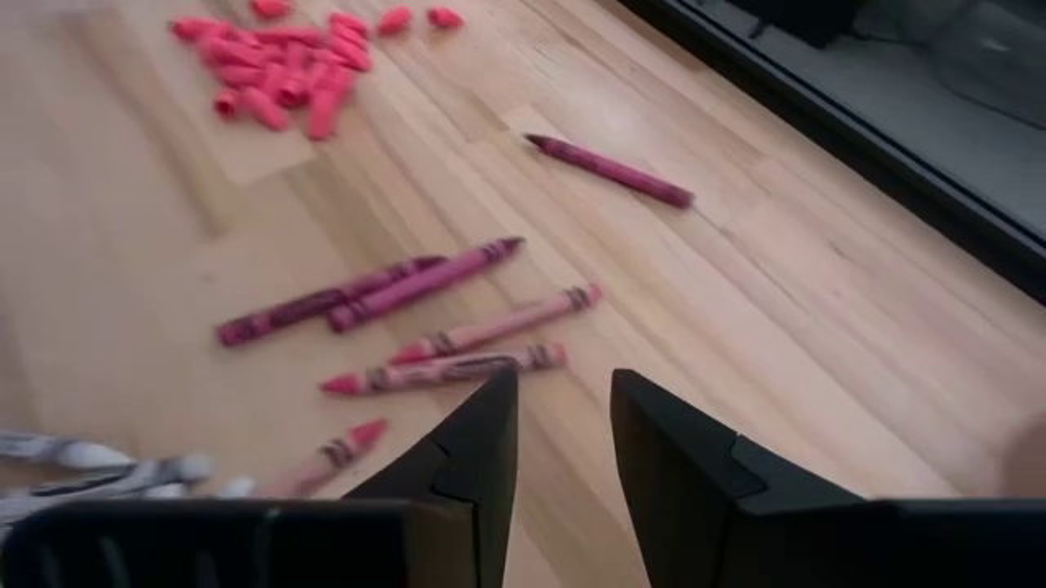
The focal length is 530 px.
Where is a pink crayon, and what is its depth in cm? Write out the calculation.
Position in the image: (463, 267)
Opposite edges: (329, 324), (524, 240)
Size in pixels = √((524 - 329)² + (324 - 240)²) = 212 px
Real size ≈ 9.0 cm
Depth = focal length × real size / size in pixels = 530 × 9.0 / 212 = 22.5 cm
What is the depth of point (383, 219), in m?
0.24
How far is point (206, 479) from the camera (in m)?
0.17
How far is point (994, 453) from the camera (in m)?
0.21
